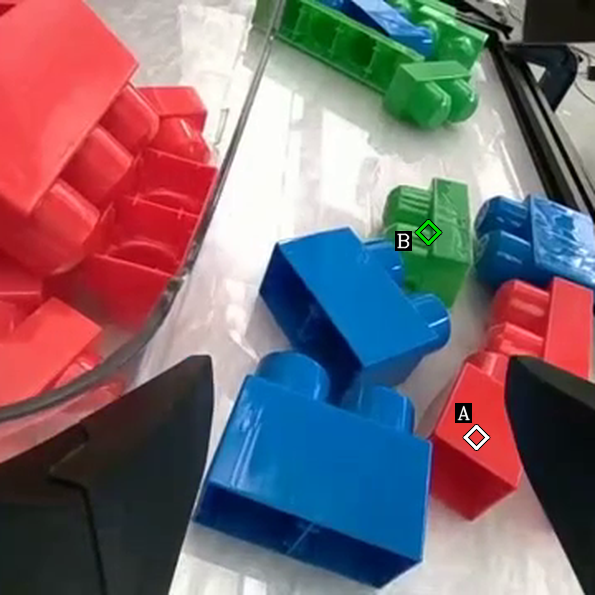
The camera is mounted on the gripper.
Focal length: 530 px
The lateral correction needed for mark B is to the right.
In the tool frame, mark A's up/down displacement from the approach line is 5.6 centimetres down.
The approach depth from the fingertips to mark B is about 15.5 centimetres.
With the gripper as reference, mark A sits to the right.
